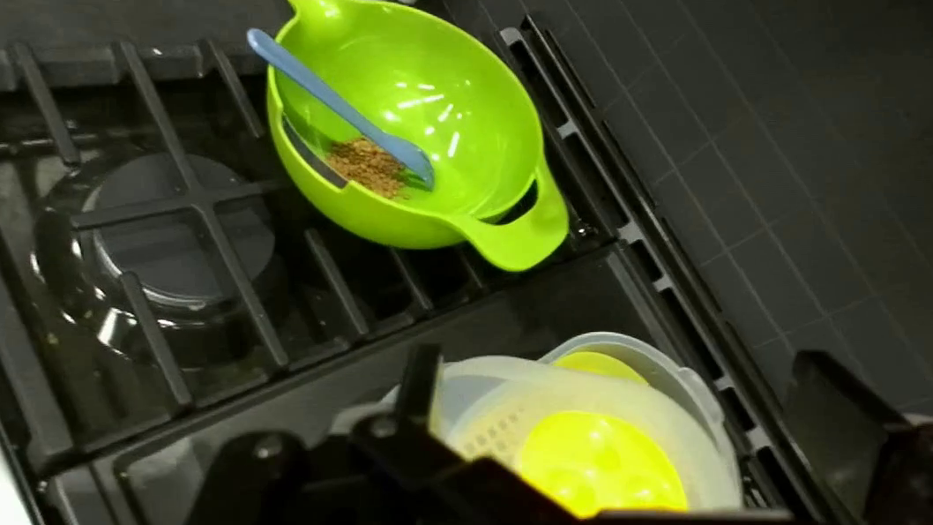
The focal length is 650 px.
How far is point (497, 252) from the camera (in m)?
0.393
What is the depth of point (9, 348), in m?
0.326
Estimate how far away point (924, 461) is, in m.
0.106
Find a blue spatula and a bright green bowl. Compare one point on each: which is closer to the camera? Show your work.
Blue spatula: pixel (334, 99), depth ≈ 41.8 cm
Bright green bowl: pixel (466, 99), depth ≈ 48.2 cm
Depths: 41.8 < 48.2
Answer: blue spatula
